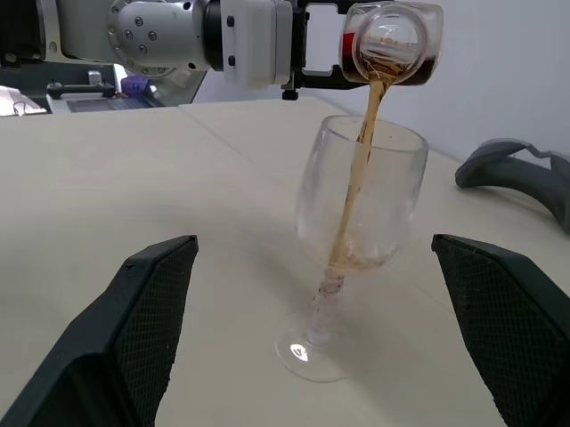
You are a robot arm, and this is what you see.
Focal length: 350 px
depth margin the spot at 183,37 over the spot at 532,356 - 17.0 cm
the spot at 545,197 behind the spot at 352,61 (depth) - 30.3 cm
the drink at 356,178 z-depth - 17.1 cm
the spot at 476,299 depth - 8.2 cm
d(the drink at 356,178, the spot at 291,333) - 15.8 cm
straight-line distance the spot at 183,37 to the spot at 476,299 - 23.3 cm
straight-line distance the spot at 352,61 to the spot at 532,356 - 15.8 cm
camera range to the spot at 269,341 - 26.9 cm
